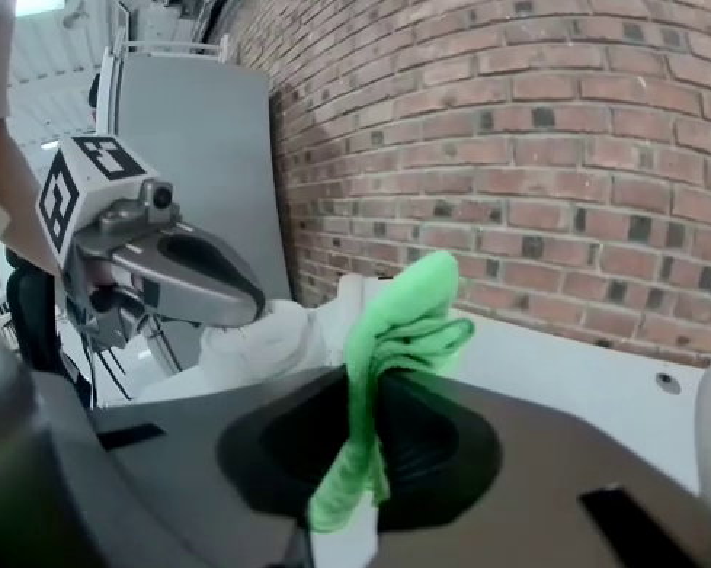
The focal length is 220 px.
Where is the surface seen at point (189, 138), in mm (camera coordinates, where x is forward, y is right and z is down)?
(490, -512, -419)

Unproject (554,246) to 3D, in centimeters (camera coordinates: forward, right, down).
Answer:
(30.4, 35.9, -5.8)

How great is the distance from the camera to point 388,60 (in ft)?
1.174

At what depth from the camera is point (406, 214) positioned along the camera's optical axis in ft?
1.629

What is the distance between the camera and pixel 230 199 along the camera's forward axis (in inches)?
25.42

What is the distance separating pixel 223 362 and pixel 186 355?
715 mm

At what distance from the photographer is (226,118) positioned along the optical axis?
1.765ft

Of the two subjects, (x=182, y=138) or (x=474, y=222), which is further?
(x=182, y=138)

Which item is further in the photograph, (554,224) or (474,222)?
(474,222)

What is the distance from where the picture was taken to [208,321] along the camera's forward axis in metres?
0.135

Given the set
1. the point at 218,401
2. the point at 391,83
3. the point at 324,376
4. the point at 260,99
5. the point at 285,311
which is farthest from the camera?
the point at 260,99

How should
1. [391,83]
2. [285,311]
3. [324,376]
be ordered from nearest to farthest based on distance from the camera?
[324,376] < [285,311] < [391,83]

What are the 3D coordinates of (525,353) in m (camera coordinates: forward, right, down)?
(0.325, 0.299, 0.133)

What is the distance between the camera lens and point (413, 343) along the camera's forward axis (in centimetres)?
10.7

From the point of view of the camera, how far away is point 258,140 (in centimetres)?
63.8

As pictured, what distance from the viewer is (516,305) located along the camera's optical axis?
1.279 ft

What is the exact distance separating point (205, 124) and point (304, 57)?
1.322 ft

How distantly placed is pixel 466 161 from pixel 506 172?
0.082 metres

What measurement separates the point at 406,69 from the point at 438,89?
4.07 inches

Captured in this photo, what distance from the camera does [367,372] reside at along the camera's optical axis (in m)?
0.101

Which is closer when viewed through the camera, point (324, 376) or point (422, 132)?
point (324, 376)

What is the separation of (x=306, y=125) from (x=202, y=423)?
2.661 feet

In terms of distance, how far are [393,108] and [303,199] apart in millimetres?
459
